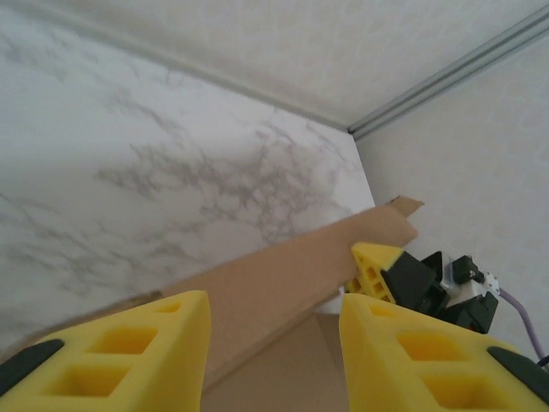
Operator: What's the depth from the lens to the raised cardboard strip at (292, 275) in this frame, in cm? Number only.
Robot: 22.7
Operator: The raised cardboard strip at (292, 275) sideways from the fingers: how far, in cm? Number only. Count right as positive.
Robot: 1.0
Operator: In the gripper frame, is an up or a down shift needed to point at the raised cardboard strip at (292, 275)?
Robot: down
